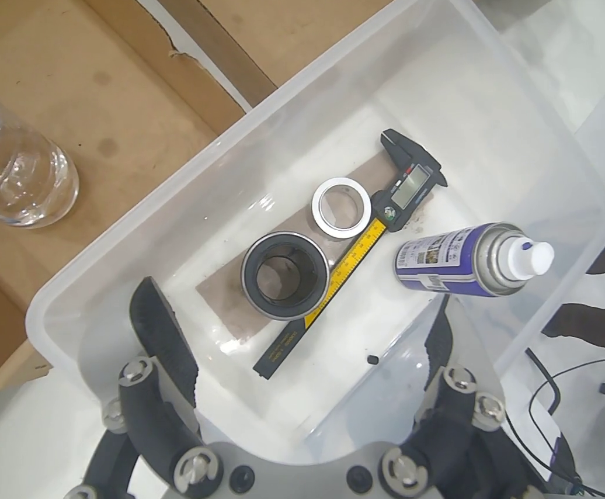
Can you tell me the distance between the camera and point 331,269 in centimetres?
23.3

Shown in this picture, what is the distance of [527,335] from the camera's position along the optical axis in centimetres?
15.5

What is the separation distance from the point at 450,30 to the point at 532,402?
868mm

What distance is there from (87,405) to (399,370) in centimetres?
24.9

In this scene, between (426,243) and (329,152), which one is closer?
(426,243)

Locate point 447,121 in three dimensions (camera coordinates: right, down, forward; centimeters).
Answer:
(13.6, -12.0, 27.2)

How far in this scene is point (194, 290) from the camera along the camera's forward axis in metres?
0.218

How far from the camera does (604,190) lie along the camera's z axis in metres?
0.175

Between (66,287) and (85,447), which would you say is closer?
(66,287)

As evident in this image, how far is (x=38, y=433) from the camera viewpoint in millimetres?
186

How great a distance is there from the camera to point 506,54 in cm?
17.3

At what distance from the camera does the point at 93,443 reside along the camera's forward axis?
19.2cm

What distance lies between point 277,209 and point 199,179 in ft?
0.340

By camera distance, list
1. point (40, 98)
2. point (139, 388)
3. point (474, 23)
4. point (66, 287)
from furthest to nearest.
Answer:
point (40, 98) → point (474, 23) → point (66, 287) → point (139, 388)

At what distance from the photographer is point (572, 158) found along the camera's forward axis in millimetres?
177

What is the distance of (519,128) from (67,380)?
37.5 centimetres

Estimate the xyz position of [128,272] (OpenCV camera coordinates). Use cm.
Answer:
(-9.5, 1.2, 14.9)
